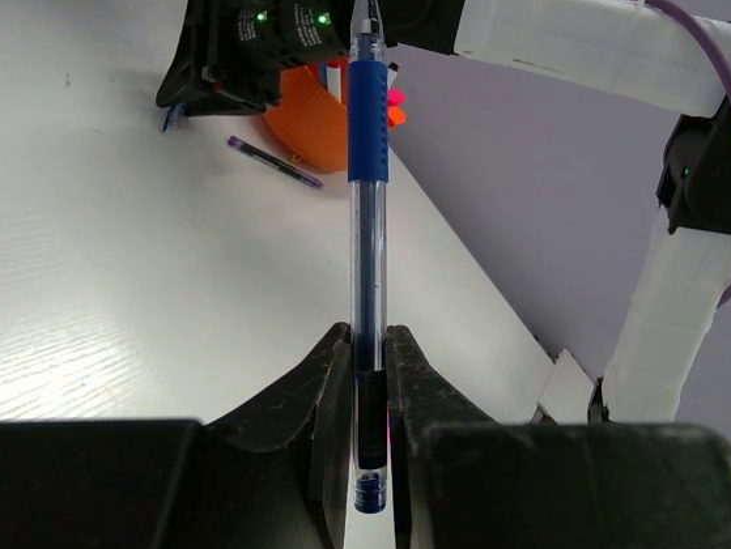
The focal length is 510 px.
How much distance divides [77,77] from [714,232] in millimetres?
505

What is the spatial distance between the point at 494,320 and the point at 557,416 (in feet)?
0.48

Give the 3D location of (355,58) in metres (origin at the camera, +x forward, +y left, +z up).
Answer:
(0.125, 0.002, 0.053)

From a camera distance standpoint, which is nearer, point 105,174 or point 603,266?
point 105,174

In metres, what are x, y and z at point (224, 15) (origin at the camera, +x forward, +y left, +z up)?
(0.408, 0.111, 0.205)

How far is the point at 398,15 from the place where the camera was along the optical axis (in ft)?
1.11

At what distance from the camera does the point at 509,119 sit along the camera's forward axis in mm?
753

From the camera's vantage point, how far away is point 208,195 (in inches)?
17.91

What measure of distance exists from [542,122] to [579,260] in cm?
21.2

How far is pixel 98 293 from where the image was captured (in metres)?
0.33

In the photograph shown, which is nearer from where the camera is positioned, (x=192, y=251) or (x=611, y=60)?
(x=611, y=60)

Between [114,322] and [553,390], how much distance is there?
1.845 feet

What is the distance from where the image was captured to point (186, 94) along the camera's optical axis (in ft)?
1.44

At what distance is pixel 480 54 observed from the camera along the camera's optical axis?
344mm

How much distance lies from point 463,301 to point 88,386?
0.47 metres

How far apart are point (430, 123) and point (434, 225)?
0.606 feet

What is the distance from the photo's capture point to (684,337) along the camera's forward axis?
15.24 inches

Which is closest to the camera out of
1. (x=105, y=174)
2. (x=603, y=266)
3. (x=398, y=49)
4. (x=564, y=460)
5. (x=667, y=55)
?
(x=564, y=460)

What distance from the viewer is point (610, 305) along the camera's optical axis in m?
0.74

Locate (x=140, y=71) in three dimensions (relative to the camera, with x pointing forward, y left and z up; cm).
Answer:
(49.2, 21.2, 19.2)

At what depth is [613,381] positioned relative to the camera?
0.43 metres

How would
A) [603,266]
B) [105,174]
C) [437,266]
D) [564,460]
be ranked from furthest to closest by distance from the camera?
[603,266]
[437,266]
[105,174]
[564,460]

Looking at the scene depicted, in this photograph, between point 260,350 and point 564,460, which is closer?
point 564,460
